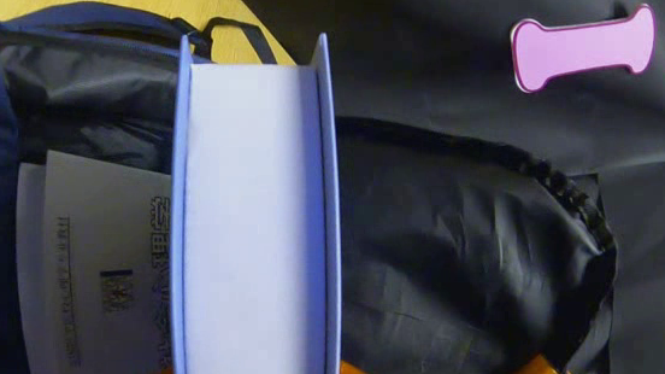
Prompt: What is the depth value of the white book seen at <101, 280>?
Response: about 16.9 cm

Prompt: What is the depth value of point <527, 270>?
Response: about 19.7 cm

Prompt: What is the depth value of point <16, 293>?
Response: about 14.8 cm

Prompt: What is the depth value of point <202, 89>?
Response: about 9.8 cm

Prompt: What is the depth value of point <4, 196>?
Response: about 14.6 cm

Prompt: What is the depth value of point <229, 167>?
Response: about 9.6 cm

